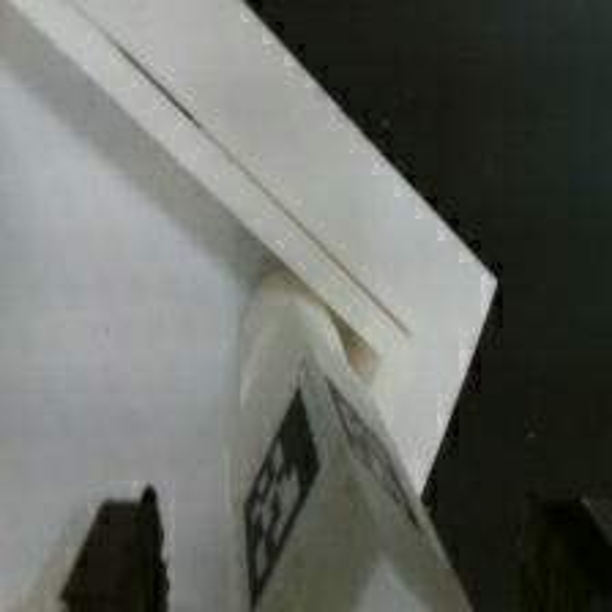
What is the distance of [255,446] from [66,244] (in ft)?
0.28

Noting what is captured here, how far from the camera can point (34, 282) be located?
0.14 m

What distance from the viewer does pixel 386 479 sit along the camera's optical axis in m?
0.08

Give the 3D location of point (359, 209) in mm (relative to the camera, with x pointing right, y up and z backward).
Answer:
(14, 15, -123)

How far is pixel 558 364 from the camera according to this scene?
17.6 cm

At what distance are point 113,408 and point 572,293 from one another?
174 millimetres

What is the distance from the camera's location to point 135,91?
0.359 feet

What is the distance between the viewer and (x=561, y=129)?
0.521 feet

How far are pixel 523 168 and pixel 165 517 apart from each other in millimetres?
150

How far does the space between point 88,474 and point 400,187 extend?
11.9 cm

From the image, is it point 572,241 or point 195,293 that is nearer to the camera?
point 195,293

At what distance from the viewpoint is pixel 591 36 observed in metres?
0.15

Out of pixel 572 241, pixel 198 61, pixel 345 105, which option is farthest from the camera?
pixel 572 241

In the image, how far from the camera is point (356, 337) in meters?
0.13

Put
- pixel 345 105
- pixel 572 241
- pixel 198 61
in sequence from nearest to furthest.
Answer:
pixel 198 61 < pixel 345 105 < pixel 572 241

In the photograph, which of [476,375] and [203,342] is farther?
[476,375]

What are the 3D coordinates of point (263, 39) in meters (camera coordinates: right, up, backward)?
(-0.012, 0.038, -0.112)

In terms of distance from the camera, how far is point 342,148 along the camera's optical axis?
0.391 ft

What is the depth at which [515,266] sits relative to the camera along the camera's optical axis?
16.5cm

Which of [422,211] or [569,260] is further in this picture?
[569,260]

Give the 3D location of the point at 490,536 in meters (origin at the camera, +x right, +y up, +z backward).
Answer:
(0.076, -0.056, -0.184)

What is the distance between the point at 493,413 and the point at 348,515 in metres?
0.12

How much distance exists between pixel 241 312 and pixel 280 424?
0.06 metres
